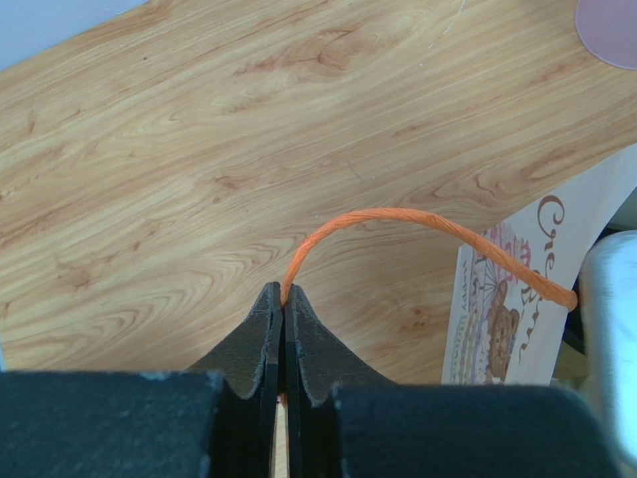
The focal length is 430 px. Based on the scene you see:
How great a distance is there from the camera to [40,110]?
468 mm

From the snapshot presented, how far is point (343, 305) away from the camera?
402mm

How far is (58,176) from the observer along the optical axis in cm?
45.2

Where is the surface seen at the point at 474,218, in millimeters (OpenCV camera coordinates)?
(142, -19, 405)

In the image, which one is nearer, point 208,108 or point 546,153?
point 546,153

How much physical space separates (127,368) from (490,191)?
38.7 cm

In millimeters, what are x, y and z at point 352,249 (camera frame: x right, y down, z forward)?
(31, 10, 410)

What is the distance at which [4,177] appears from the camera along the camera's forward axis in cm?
45.9

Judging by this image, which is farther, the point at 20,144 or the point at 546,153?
the point at 20,144

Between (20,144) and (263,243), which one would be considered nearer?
(263,243)

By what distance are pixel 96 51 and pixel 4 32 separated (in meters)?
0.093

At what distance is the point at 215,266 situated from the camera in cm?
42.0

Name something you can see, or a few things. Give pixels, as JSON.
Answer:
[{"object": "handle", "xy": [416, 215]}]

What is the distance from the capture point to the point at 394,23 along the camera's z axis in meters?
0.443

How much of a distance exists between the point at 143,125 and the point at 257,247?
186 mm

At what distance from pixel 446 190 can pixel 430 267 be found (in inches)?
2.88

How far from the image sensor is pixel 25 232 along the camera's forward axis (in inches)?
17.55

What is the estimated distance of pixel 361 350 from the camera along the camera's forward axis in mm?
394
